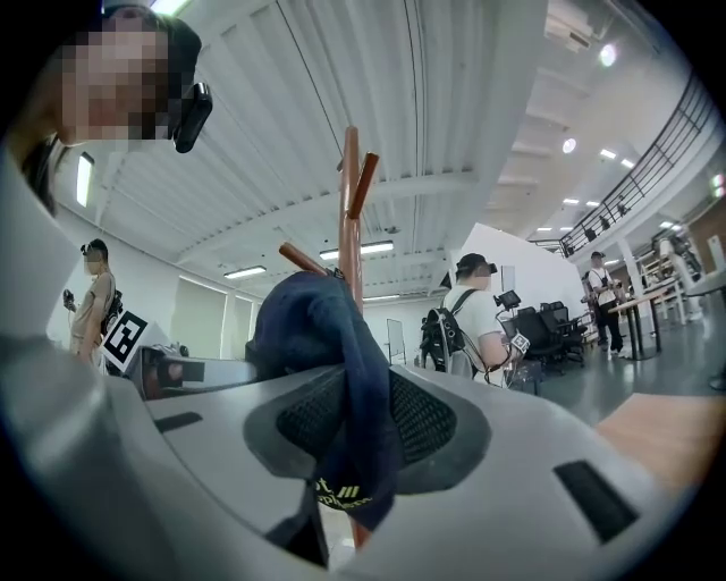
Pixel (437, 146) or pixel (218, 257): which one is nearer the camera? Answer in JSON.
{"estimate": "pixel (437, 146)"}
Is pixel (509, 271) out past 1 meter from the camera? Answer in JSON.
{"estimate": true}
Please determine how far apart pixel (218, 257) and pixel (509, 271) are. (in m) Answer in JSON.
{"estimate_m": 5.79}
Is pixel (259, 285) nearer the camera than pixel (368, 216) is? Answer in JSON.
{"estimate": false}
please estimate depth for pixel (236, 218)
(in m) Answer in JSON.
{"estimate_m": 2.21}
